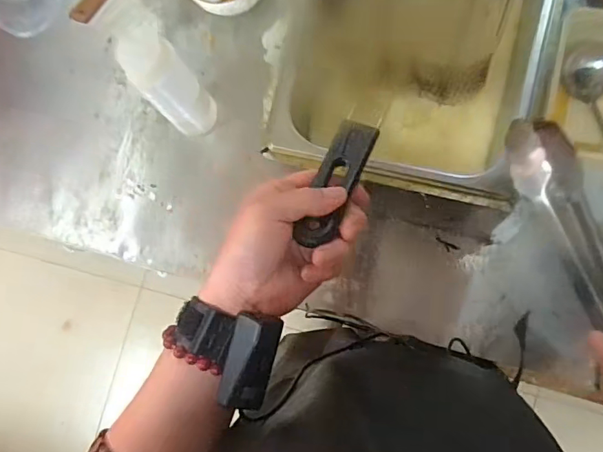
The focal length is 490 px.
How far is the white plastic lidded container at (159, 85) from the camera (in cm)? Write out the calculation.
Opposite edges: (126, 28), (203, 135)
True span ≈ 17.1 cm
Span in pixels = √((203 − 126)² + (135 − 28)²) = 132 px
Depth = focal length × true span ÷ span in pixels = 490 × 17.1 ÷ 132 = 63.5 cm
